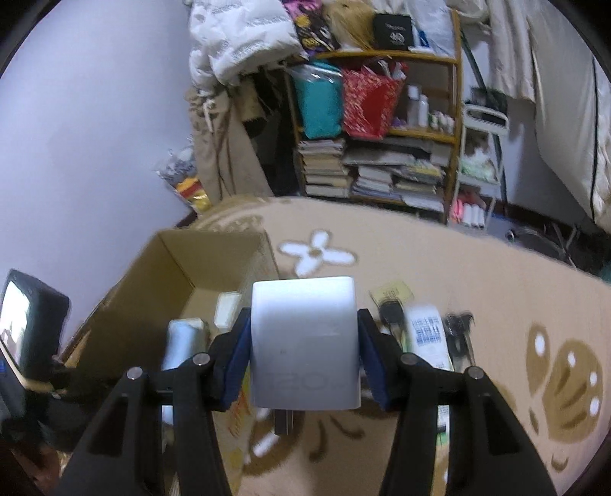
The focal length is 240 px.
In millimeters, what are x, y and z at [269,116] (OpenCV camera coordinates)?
(-163, -646, 966)

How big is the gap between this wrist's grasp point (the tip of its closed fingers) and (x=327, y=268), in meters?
0.186

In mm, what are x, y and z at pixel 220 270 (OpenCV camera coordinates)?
(-98, 19, 262)

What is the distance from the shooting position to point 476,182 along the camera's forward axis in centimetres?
70.6

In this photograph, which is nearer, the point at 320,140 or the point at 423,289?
the point at 423,289

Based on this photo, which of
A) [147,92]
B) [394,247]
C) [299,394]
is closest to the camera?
[299,394]

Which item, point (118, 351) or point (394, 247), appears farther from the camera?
point (394, 247)

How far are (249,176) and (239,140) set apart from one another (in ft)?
0.584

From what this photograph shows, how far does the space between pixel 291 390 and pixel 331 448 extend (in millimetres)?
134

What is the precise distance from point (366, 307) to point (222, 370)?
214 mm

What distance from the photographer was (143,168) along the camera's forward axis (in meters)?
0.873

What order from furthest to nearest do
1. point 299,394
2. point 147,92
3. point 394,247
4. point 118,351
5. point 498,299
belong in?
point 147,92 > point 394,247 > point 498,299 > point 118,351 > point 299,394

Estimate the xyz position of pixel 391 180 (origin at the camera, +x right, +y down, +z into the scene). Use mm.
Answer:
(386, -322, 950)

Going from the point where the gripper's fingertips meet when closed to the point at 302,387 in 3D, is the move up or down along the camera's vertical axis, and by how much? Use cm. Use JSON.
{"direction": "down", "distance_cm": 2.3}

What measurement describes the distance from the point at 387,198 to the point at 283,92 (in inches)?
27.44

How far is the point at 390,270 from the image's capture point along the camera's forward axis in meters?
0.295

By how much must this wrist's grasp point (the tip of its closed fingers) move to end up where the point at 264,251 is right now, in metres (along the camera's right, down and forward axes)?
(-0.035, -0.038, 0.069)

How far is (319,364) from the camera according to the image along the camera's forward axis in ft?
0.316

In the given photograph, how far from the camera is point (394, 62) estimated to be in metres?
0.550

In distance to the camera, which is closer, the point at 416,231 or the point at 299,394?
the point at 299,394

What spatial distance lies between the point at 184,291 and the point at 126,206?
0.920 m

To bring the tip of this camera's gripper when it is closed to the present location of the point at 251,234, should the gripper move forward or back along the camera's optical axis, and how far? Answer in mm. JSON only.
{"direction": "forward", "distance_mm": 78}

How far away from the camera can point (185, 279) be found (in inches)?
11.22

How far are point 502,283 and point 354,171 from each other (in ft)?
2.801

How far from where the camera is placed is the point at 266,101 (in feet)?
3.023

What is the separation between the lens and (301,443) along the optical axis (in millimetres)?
164

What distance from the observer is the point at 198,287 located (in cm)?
30.3
